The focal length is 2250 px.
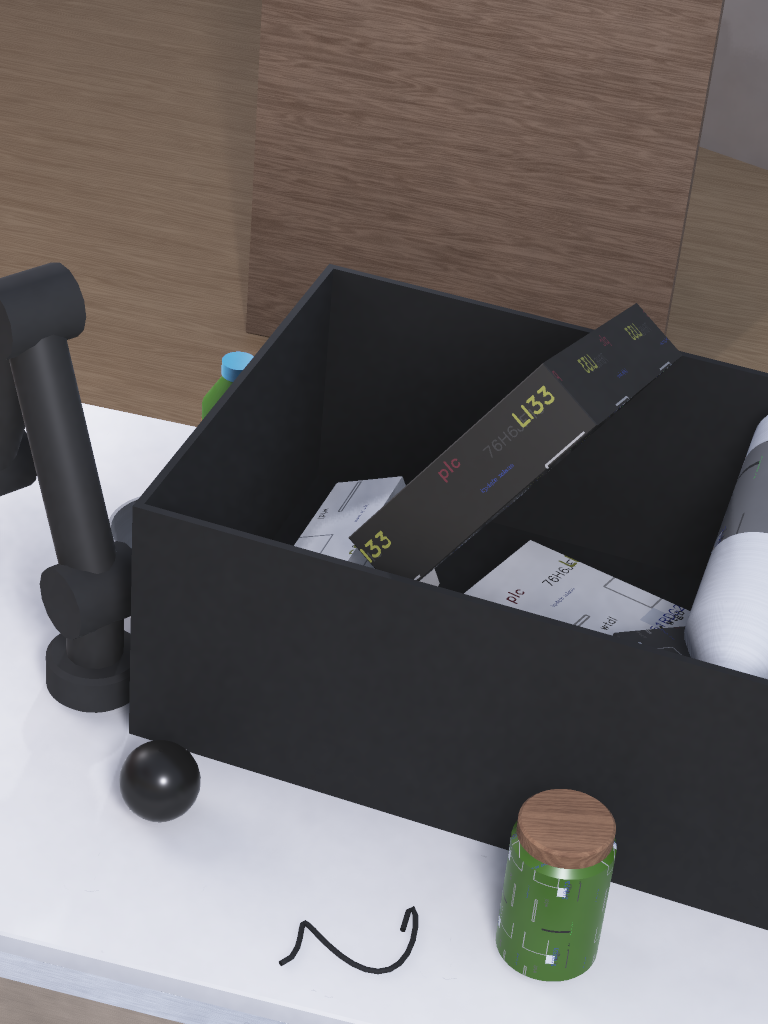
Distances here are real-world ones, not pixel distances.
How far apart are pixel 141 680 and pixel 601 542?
47.7cm

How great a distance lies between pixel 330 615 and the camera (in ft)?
5.355

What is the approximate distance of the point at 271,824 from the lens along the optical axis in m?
1.699

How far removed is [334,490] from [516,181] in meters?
1.887

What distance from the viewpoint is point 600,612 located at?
1837 mm

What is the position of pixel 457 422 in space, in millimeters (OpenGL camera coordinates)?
(65, 79, -1988)

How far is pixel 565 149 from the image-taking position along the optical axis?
142.67 inches

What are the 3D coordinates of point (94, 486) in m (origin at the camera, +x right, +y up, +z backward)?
(-0.221, 0.019, -1.723)

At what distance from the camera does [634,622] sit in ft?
6.004

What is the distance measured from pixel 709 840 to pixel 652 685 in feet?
0.453

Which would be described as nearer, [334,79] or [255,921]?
[255,921]

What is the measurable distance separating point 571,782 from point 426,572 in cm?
18.5

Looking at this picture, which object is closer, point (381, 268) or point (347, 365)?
point (347, 365)

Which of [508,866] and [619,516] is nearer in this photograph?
[508,866]

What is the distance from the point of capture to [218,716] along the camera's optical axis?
67.94 inches

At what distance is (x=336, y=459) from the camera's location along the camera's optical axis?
6.746ft

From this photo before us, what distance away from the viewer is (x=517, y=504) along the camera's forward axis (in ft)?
6.605
